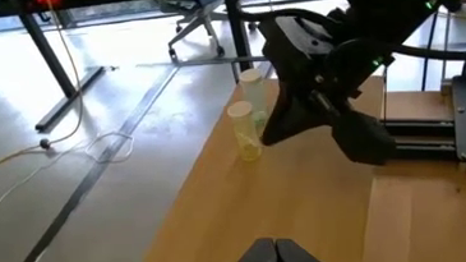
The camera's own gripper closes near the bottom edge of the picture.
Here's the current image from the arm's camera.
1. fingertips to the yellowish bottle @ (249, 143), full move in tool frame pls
right 0.3 centimetres, down 5.7 centimetres, forward 35.9 centimetres
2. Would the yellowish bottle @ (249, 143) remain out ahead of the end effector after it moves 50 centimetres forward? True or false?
false
